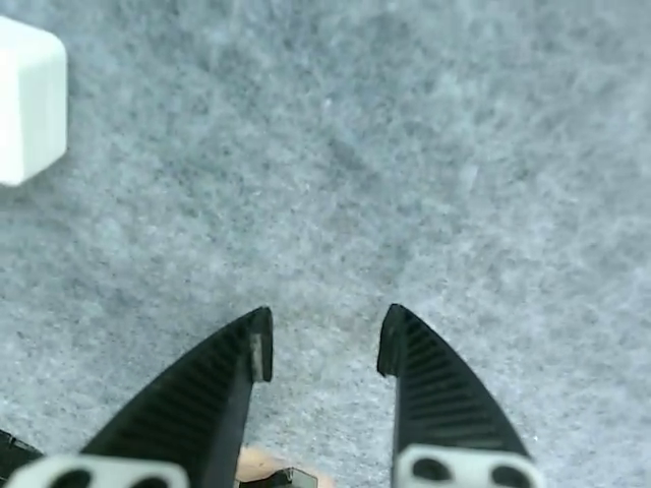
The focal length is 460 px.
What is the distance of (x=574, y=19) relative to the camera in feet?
0.321

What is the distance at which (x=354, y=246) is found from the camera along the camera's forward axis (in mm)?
127

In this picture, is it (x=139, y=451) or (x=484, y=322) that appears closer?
(x=139, y=451)

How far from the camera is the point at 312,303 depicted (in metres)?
0.139

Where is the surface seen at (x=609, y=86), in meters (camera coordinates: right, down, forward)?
(0.066, -0.035, 0.104)

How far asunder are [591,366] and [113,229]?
0.493 feet

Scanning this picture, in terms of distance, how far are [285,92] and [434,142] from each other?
3.8cm

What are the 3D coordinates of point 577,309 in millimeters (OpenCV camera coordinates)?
(75, 20, 134)

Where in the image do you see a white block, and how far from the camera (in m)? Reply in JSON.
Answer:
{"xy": [31, 102], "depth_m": 0.095}

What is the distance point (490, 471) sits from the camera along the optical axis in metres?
0.073

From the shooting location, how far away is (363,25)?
100 mm

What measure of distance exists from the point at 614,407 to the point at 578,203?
83 millimetres

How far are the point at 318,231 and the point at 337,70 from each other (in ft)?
0.136

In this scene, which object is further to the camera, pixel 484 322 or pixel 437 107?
pixel 484 322

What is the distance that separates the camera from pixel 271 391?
162mm

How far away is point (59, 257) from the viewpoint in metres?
0.135

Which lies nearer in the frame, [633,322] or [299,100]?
[299,100]

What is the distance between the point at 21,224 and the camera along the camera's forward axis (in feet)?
0.426
